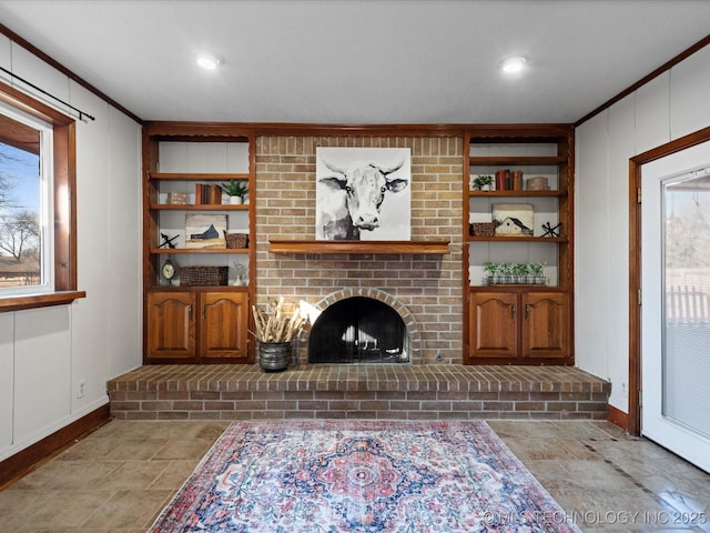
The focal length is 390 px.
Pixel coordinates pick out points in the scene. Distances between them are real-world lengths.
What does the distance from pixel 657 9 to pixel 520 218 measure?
193cm

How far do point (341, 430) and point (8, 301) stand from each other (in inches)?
83.9

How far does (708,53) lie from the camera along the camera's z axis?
2.16 m

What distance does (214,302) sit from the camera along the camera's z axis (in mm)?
3486

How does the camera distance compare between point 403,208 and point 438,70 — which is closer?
point 438,70

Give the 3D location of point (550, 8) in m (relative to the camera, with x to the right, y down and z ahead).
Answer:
(0.96, -1.27, 1.90)

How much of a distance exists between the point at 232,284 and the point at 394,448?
2083mm

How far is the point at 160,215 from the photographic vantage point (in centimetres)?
371

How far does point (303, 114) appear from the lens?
10.6ft

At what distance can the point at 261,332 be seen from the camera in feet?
10.7

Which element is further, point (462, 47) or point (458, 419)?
point (458, 419)

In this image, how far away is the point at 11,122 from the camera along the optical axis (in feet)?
7.48

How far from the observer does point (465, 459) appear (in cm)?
239

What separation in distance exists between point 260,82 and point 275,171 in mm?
970

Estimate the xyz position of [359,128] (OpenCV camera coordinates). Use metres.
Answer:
(0.04, -1.24, 3.48)

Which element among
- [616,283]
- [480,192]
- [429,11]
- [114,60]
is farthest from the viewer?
[480,192]

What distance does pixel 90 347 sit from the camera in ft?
9.15

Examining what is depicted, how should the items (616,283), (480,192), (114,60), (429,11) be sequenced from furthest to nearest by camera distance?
(480,192)
(616,283)
(114,60)
(429,11)

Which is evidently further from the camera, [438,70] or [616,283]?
[616,283]

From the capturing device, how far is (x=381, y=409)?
3031 millimetres

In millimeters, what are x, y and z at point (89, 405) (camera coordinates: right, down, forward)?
(-1900, 996, 2768)

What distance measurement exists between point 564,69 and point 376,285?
2127 mm

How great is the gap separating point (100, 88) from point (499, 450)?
374 centimetres
